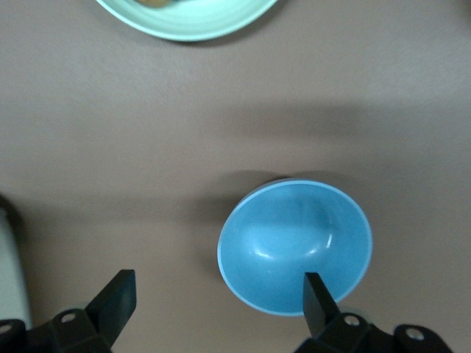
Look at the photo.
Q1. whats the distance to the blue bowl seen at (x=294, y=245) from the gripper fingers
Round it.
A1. 15 centimeters

